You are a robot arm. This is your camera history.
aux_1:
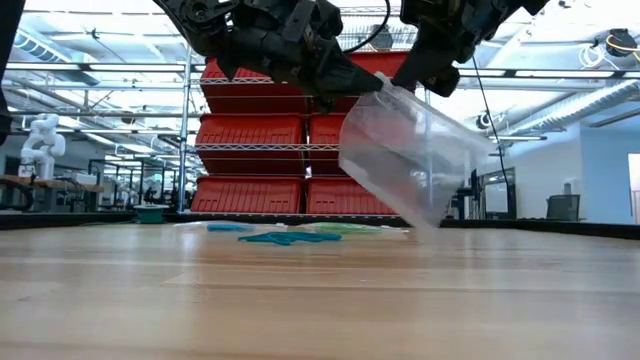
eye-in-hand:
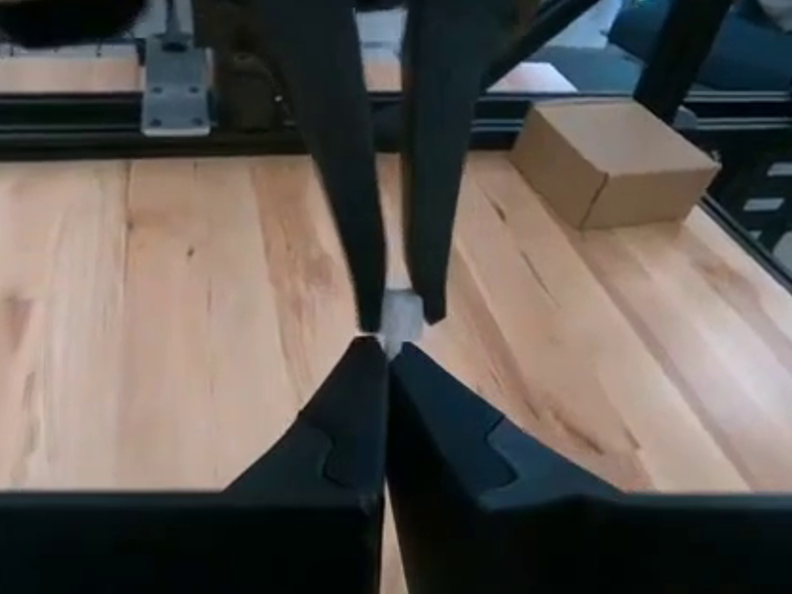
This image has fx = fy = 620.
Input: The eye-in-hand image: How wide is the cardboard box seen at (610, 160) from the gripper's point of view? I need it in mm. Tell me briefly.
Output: Best guess: 143 mm.
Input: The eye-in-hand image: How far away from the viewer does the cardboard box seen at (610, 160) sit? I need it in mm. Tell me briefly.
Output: About 448 mm from the camera.
